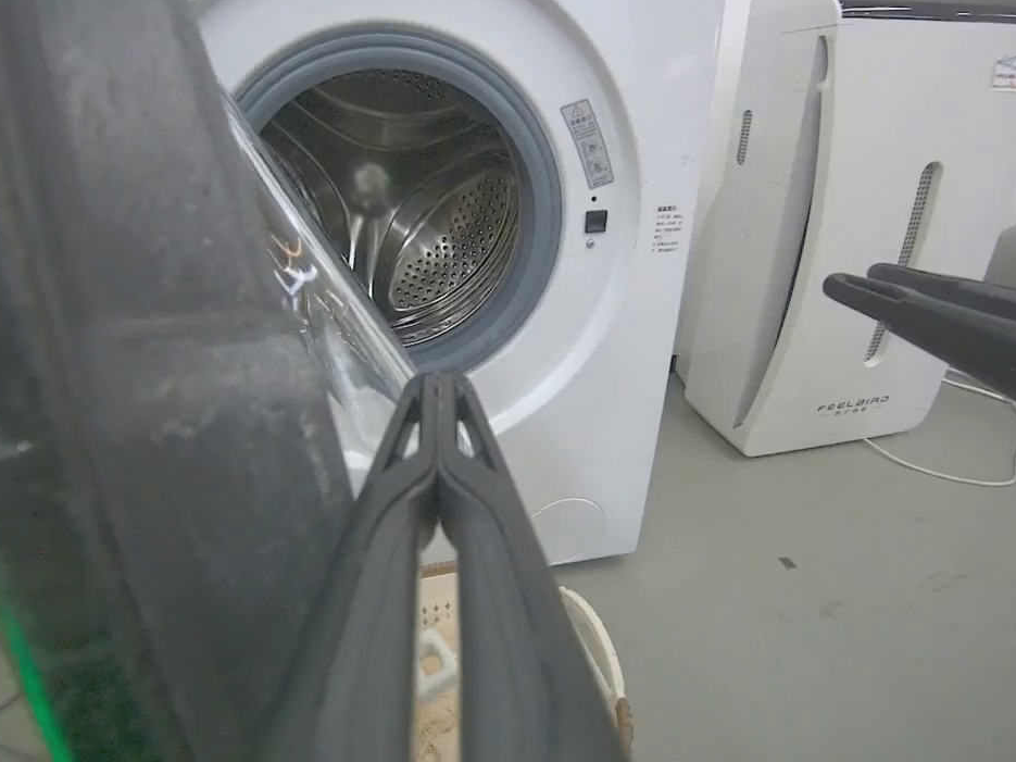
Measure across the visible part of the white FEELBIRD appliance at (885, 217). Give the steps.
Physical size ≈ 41.2 cm
Edge pixels: (723, 180), (994, 243)
Apparent size = √((994 - 723)² + (243 - 180)²) = 278 px
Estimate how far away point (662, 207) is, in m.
0.508
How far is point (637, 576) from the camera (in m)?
0.720
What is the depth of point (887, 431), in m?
0.950
